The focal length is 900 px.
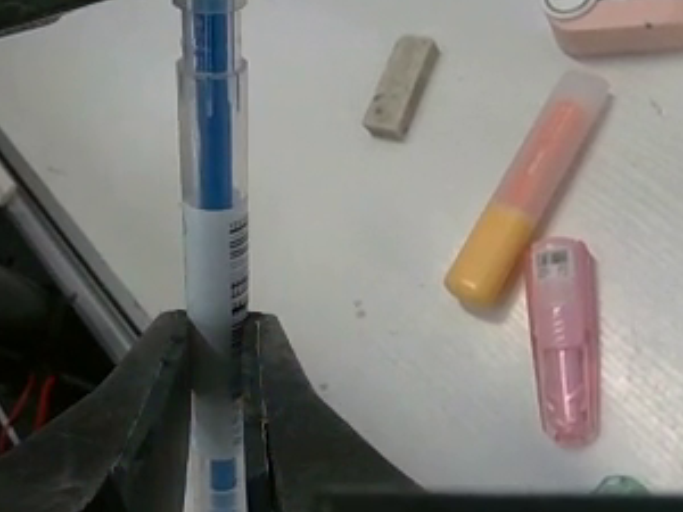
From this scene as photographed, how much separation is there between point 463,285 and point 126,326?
19.5 cm

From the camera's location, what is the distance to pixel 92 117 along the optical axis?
0.561 metres

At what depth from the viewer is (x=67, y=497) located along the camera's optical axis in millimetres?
75

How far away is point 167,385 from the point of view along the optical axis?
111 millimetres

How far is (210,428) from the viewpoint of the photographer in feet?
0.495

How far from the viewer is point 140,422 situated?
0.316 feet

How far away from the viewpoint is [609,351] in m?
0.374

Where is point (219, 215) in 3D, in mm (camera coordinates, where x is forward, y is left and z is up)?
(129, 18, 6)

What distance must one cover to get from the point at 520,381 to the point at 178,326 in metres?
0.271

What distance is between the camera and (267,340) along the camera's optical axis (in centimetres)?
13.0

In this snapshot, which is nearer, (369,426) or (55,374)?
(369,426)

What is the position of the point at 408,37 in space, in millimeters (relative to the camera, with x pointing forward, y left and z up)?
(463, -34, 113)

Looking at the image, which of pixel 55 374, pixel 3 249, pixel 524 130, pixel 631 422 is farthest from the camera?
pixel 3 249

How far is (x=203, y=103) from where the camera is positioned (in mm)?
120

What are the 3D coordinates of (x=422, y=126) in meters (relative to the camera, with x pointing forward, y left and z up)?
(0.451, -0.039, 0.065)

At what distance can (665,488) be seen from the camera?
347 millimetres

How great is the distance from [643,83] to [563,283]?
0.104m

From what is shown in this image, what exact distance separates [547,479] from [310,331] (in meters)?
0.130

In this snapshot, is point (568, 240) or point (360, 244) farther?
point (360, 244)

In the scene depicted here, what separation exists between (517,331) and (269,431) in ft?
1.013

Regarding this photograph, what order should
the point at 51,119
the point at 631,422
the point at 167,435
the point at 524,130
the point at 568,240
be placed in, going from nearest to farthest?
the point at 167,435 → the point at 631,422 → the point at 568,240 → the point at 524,130 → the point at 51,119

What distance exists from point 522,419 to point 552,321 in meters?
0.042
